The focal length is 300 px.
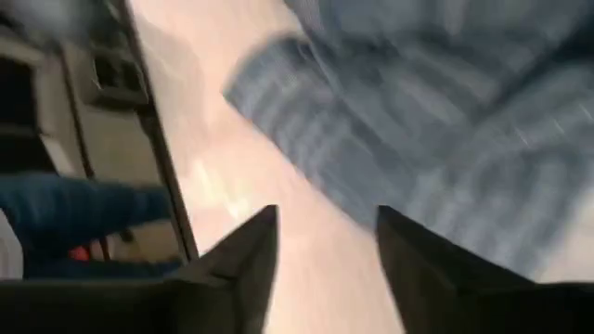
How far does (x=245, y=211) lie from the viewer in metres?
0.237

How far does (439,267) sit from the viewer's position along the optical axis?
0.065 metres

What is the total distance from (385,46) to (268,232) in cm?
15.6

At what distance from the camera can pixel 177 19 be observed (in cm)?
28.0

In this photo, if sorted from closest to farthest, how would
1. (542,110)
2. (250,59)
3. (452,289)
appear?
(452,289)
(542,110)
(250,59)

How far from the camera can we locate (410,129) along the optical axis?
0.593 ft

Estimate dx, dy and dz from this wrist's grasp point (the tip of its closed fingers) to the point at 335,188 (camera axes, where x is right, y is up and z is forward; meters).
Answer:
(0.014, 0.005, 0.091)

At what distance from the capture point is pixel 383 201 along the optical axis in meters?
0.189

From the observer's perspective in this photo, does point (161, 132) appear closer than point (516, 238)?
No

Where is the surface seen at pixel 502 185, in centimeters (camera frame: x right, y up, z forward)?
(11.1, -0.9, 16.2)

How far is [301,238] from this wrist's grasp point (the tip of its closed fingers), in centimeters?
10.8

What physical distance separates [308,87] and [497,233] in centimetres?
14.7

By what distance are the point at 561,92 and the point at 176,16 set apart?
0.983 ft

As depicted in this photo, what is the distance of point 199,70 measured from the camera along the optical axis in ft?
0.869

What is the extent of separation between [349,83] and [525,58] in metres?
0.095

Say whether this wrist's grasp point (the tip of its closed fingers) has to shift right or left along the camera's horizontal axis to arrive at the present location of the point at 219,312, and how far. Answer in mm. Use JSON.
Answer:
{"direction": "left", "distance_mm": 24}

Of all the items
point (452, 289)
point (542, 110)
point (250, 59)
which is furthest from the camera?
point (250, 59)

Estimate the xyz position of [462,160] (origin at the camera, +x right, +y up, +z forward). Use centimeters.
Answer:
(9.5, 0.4, 17.3)

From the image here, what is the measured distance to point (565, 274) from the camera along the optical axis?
0.149m

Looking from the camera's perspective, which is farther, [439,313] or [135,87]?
[135,87]

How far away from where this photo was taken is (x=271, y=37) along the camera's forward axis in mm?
230

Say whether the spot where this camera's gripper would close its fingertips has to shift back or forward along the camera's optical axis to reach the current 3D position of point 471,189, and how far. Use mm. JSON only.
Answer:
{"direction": "forward", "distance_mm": 60}

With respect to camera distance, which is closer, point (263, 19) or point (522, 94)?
point (522, 94)

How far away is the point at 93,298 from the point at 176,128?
0.265 m

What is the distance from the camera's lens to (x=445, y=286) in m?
0.063

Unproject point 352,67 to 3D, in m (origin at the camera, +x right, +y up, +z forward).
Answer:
(0.035, 0.067, 0.198)

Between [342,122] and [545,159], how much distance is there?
0.368 ft
